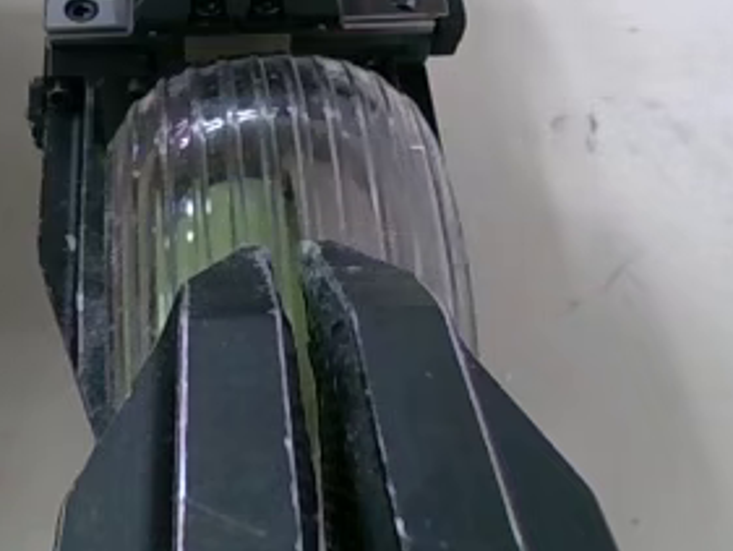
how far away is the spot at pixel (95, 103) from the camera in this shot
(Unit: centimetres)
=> About 16.1 cm.
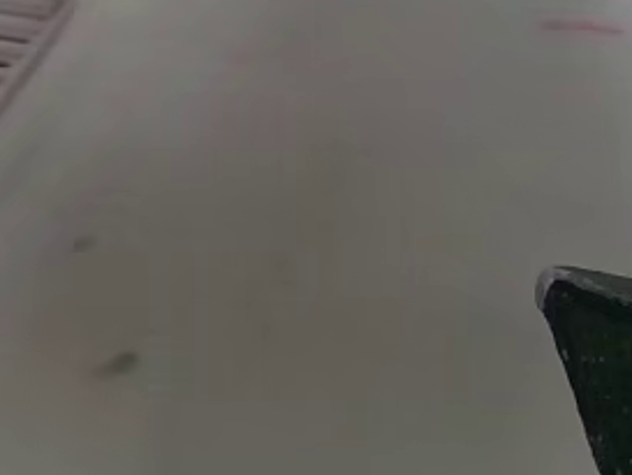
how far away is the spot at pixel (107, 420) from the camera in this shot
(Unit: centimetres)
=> About 14.8 cm.
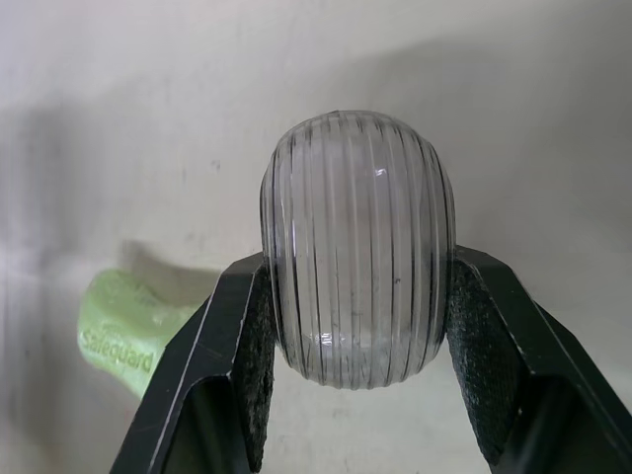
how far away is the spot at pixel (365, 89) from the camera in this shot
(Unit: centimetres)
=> About 11.7 cm.
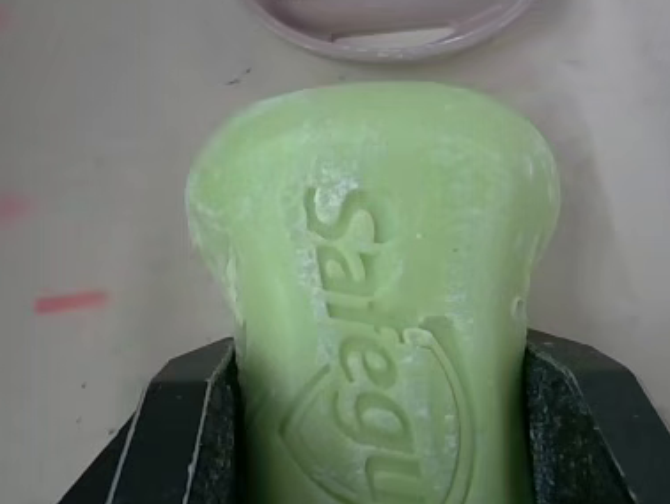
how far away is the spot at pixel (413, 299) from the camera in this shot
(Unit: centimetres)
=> About 8.3 cm.
